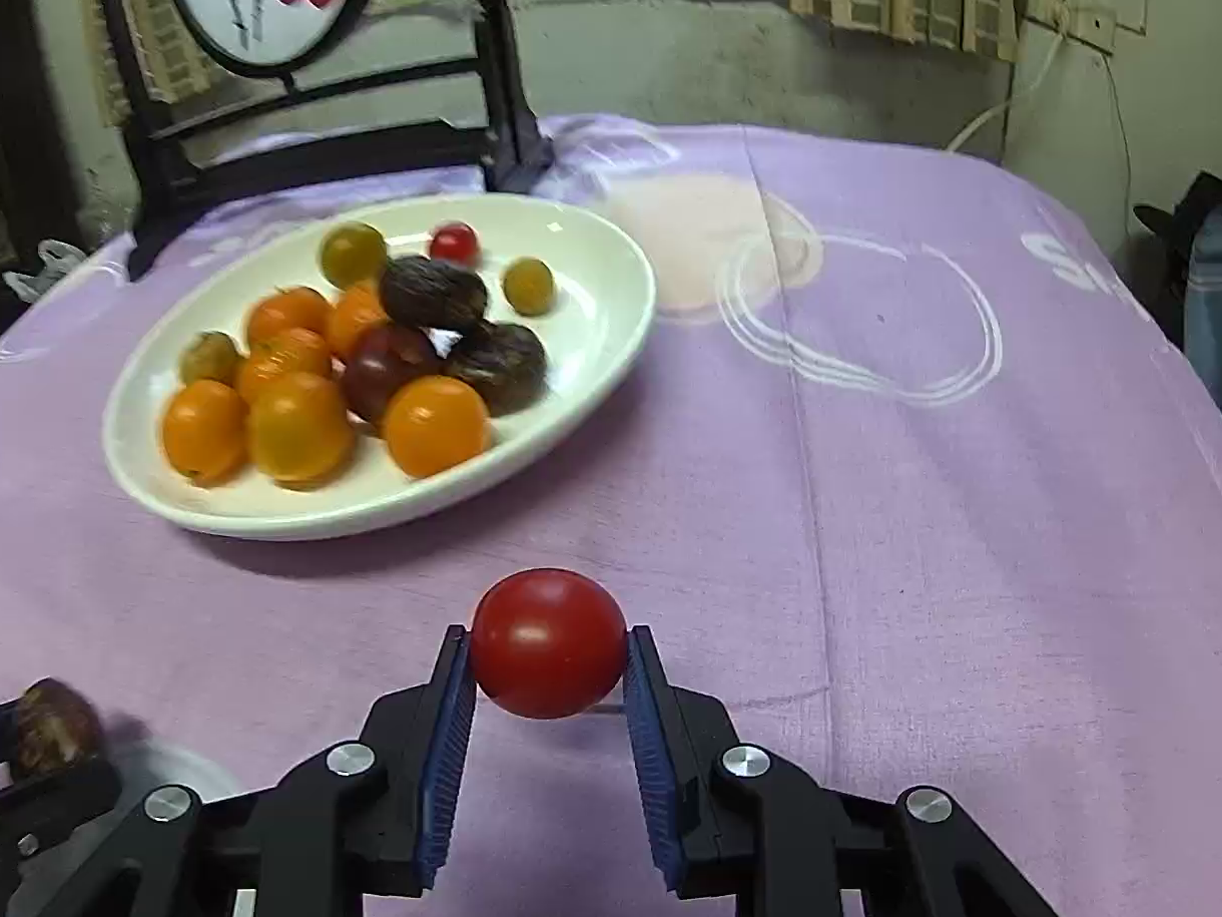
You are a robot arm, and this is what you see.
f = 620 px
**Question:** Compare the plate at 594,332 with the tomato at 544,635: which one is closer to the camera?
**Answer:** I'd say the tomato.

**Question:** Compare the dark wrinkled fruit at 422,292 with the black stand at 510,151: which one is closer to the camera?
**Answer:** I'd say the dark wrinkled fruit.

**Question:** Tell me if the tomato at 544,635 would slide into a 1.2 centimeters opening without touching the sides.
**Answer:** No

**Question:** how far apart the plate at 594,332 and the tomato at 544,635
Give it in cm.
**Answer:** Around 17.5 centimeters, point to point.

